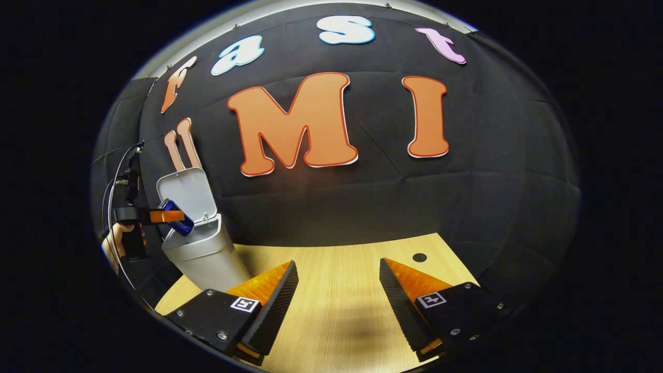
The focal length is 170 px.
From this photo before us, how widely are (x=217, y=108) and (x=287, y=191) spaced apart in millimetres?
423

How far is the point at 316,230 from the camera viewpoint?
620mm

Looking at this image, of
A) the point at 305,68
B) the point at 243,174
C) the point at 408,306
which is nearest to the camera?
the point at 408,306

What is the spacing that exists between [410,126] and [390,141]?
0.279 feet

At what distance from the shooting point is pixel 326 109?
412mm

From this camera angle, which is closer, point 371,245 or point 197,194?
point 197,194

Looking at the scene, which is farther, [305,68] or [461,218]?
[461,218]

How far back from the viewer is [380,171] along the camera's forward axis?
1.639 feet

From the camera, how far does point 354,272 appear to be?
1.780 ft

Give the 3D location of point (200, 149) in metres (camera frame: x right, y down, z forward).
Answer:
(-0.494, -0.175, 0.470)

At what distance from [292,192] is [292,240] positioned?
0.842ft

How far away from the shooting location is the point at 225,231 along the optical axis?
0.42m

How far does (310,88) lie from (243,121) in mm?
234

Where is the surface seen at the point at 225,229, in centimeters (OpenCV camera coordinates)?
(-34.2, 14.0, 44.5)

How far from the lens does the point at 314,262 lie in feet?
2.02

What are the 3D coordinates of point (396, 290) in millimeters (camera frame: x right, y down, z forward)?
(46, 80, 91)

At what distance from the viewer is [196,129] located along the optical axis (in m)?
0.43

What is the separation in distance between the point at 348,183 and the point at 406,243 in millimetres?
396

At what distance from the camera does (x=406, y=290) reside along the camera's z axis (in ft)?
0.27

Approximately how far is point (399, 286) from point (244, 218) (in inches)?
25.97

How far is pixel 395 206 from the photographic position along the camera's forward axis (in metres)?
0.56

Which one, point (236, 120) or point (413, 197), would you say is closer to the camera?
point (236, 120)

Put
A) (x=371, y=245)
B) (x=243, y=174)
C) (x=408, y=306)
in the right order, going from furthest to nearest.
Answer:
(x=371, y=245), (x=243, y=174), (x=408, y=306)
